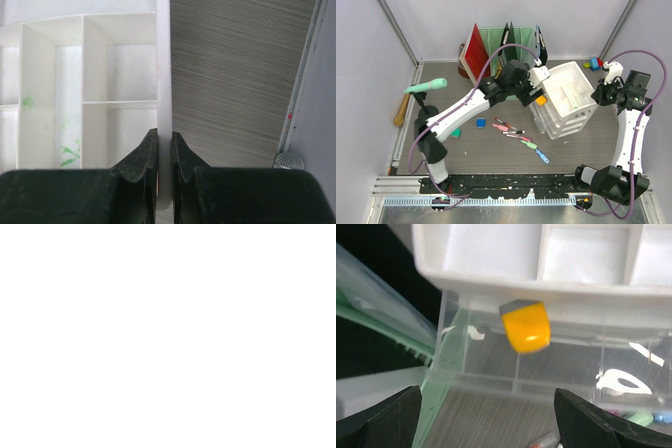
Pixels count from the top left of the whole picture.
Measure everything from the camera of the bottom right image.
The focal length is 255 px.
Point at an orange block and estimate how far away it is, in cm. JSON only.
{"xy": [526, 326], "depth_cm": 24.4}
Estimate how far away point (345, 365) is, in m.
0.309
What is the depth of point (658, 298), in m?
0.168
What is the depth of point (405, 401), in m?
0.121
